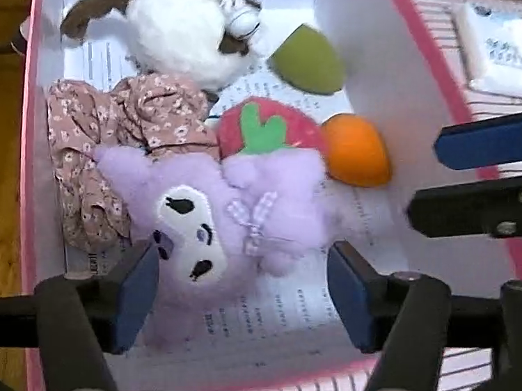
Query: Pushed sideways the long way to the frame's border, which border does the orange teardrop sponge at (356,149) hit, left or right?
Result: left
Query: If you stood in front of the camera, facing it, which way, right or left, would you turn your head to look straight at the orange teardrop sponge at (356,149)?
Result: left
Query: If the items were listed from top to bottom as they appear in the image, would the orange teardrop sponge at (356,149) come before the olive-green teardrop sponge at (305,60)?
Result: no
